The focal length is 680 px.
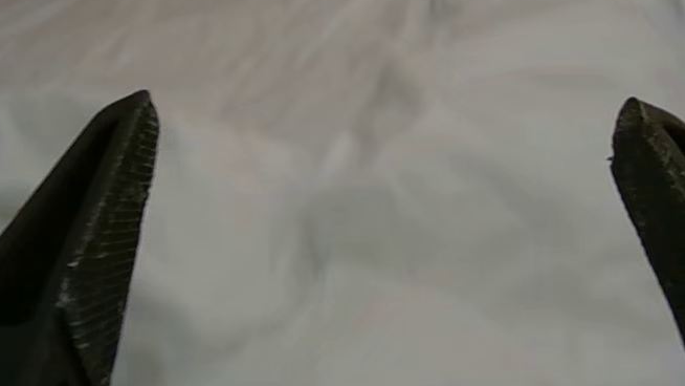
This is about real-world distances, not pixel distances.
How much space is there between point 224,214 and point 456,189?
0.623ft

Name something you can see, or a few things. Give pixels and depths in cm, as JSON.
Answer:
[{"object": "duvet", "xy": [399, 187], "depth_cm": 53.4}]

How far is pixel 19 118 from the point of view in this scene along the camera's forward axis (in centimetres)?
65.3

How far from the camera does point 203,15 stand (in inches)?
50.32

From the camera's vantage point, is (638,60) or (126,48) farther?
(126,48)

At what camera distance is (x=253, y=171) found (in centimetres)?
59.4

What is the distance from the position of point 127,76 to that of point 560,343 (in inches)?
32.77

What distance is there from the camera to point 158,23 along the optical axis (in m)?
1.289

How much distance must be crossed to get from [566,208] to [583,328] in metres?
0.099

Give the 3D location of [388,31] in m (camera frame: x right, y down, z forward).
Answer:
(0.066, -0.236, 0.982)

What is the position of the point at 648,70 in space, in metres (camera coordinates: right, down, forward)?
(0.330, -0.132, 0.725)

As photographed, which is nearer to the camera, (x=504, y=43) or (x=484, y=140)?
(x=484, y=140)

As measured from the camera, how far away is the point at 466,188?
1.718 feet

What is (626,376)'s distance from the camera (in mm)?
520

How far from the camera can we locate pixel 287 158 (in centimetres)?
61.2

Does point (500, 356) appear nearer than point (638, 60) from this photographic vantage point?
Yes

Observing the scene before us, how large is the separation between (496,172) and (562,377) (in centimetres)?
16.2

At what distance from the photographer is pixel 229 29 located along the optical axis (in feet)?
3.907
